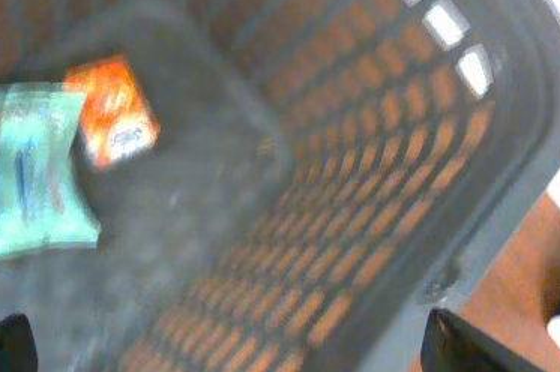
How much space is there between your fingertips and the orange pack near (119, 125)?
33.8 centimetres
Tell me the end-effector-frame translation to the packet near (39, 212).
15.3 centimetres left / 12.9 centimetres down / 25.8 centimetres forward
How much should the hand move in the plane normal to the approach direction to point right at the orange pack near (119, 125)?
9.6 centimetres left / 7.8 centimetres down
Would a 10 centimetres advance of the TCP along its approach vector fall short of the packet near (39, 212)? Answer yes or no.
Yes
